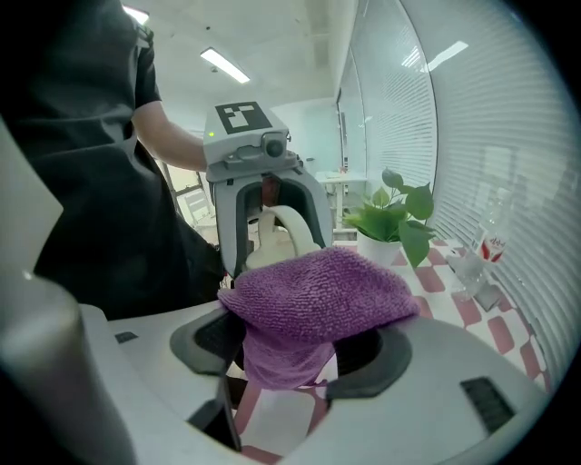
What's the camera's distance to the bunched purple cloth @ (319, 294)? Answer in a sentence. I'd say 6.1 cm.
Estimate how far from the lens pixel (270, 196) is. Tell me briefly. Around 16.2 cm.
So how far away from us is pixel (268, 182) in this picture? Tell me briefly. Around 14.5 cm.
In three-dimensional space, how far apart are pixel (302, 114) and the bunched purple cloth @ (319, 294)? Tell me briefly. Estimated: 381.0 cm.
What distance separates pixel (268, 126) from the camera? Tell me briefly. 12.6 cm.
